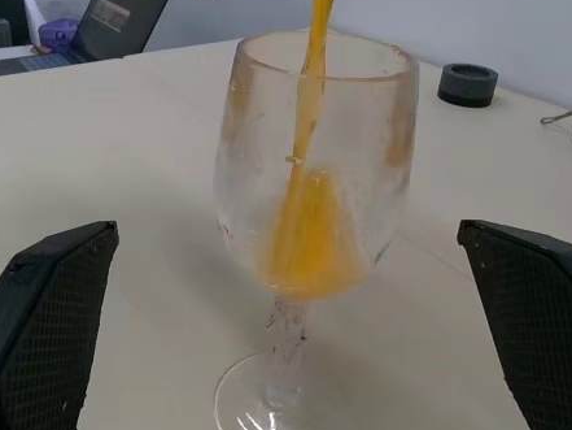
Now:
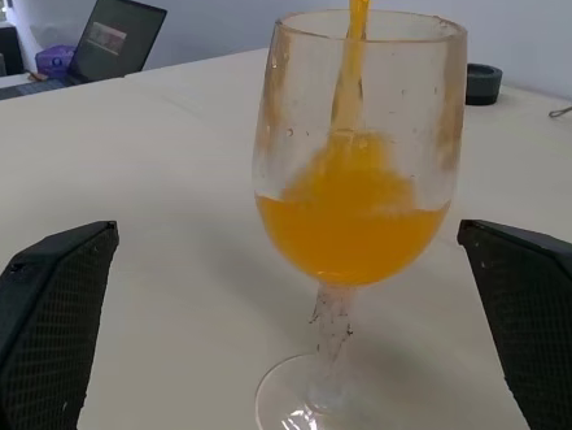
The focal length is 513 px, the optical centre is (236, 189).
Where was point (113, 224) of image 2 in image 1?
on the gripper
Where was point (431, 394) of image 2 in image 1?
[383, 398]
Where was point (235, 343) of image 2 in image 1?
[203, 338]
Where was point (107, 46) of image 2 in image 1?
[110, 22]
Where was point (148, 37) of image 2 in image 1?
[151, 16]
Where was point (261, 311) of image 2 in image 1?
[231, 307]
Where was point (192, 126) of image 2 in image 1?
[185, 114]
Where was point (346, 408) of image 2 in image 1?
[301, 408]
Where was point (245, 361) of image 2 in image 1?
[211, 357]
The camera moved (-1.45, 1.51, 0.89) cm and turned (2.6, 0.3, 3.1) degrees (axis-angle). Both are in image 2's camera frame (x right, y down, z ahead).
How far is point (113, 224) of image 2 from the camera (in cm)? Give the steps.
Same point in image 1: it moves with the camera, so can't triangulate
Estimated depth ~ 10.3 cm
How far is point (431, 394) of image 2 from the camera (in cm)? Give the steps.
Same point in image 1: (383, 398)
Lens distortion: small
Without the rotation = (383, 398) rotated by (-2.6, -0.3, -3.1) degrees = (395, 417)
Shift in x = 395 - 431 = -36 px
Pixels from centre = 395 - 236 = 159 px
Depth = (focal length * move right - pixels from centre * move ahead) / shift = (513 * (-1.45) - 159 * 0.89) / (-36) = (-743.85 - 141.51) / (-36) = -885.36 / (-36) = 24.6 cm
